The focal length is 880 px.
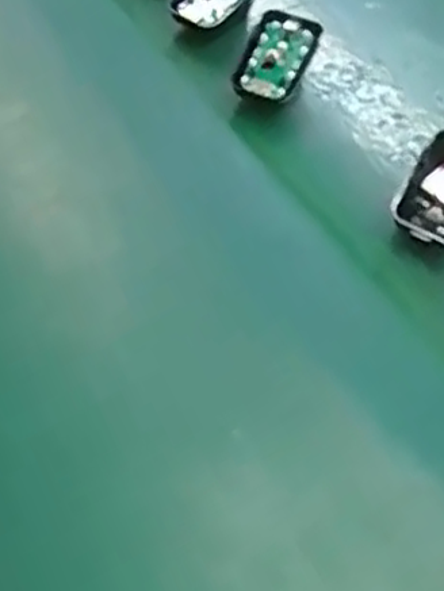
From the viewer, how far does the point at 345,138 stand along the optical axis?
1.867ft

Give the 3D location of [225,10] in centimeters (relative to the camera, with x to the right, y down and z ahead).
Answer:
(0.3, -20.1, 60.6)

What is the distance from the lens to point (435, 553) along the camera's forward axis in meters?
0.397

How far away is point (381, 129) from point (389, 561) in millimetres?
292

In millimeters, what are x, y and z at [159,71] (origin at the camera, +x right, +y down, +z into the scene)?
(-45, -162, 622)

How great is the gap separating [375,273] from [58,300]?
179mm

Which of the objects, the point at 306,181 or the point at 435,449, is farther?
the point at 306,181

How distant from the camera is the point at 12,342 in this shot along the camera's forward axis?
0.445 metres

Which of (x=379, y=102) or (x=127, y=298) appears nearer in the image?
(x=127, y=298)

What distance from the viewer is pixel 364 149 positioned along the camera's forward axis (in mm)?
565

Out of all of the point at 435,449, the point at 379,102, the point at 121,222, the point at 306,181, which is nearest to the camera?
the point at 435,449

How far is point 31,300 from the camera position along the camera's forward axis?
460mm

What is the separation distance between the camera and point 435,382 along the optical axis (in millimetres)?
471

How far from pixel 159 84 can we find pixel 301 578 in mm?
353

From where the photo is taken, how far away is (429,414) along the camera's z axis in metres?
0.453

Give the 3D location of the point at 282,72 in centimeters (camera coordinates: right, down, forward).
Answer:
(3.9, -14.4, 56.2)

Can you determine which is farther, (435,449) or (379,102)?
(379,102)

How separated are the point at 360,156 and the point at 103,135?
0.531 feet

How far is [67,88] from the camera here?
586 mm

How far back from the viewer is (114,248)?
485 mm

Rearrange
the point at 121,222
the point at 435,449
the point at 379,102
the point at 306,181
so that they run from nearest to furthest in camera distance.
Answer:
the point at 435,449 → the point at 121,222 → the point at 306,181 → the point at 379,102

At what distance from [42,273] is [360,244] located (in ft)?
0.605

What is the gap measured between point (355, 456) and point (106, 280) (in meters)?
0.153
